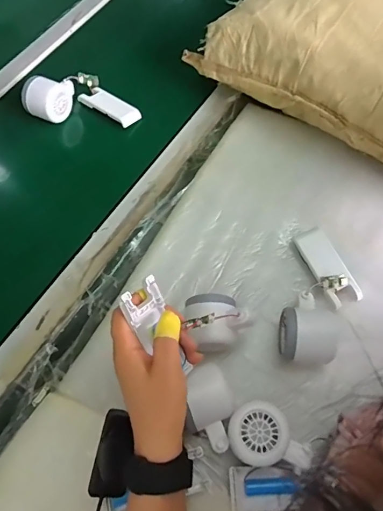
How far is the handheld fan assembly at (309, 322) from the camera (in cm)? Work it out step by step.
Edges: (321, 229), (298, 363)
True size ~ 16.1 cm
Size in the image = sqrt((321 - 298)**2 + (363 - 229)**2) = 136 px
Focal length ~ 400 px
Distance from the camera = focal length * true size / size in the image = 400 * 16.1 / 136 = 47.4 cm
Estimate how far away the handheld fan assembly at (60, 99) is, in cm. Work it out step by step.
Edges: (21, 102), (138, 110)
True size ~ 18.4 cm
Size in the image = sqrt((138 - 21)**2 + (110 - 102)**2) = 117 px
Distance from the camera = focal length * true size / size in the image = 400 * 18.4 / 117 = 62.9 cm
